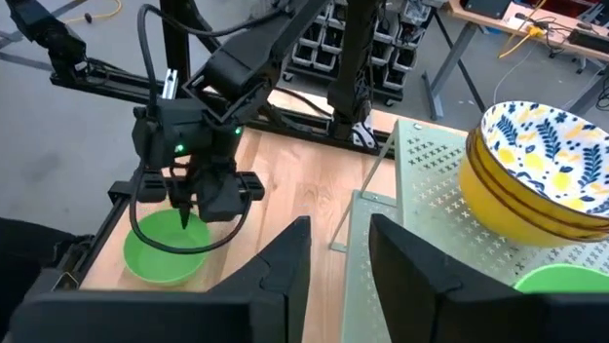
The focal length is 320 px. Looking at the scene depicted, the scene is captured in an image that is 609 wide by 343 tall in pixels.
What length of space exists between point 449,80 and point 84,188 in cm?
301.7

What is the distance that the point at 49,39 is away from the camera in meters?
0.60

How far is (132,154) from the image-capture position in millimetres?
1721

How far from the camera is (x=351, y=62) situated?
564 millimetres

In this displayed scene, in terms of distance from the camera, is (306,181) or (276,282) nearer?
(276,282)

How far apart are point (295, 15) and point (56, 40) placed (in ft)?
1.75

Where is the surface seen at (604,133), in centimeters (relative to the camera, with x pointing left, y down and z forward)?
(-24.5, -3.1, 25.1)

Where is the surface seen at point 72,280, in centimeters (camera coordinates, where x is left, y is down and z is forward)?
(31.2, 14.6, 42.0)

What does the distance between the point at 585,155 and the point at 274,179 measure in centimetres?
48.1

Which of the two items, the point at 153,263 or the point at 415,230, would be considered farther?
the point at 153,263

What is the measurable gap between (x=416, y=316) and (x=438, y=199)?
0.23 metres

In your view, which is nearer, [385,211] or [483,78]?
[385,211]

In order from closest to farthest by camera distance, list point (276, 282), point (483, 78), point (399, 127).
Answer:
point (276, 282) < point (399, 127) < point (483, 78)

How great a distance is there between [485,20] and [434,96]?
78.0cm

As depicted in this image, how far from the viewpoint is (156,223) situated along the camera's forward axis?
1.575 ft

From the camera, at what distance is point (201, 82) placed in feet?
1.23

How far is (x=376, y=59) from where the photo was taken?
2.27m

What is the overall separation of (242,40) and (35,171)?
172.7cm

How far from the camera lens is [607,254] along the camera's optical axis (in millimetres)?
279

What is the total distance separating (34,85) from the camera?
1.95m

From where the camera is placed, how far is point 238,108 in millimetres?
356

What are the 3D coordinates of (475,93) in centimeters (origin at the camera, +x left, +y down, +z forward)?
(-156.8, -72.1, 284.7)

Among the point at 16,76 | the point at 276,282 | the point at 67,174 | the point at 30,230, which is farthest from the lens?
the point at 16,76
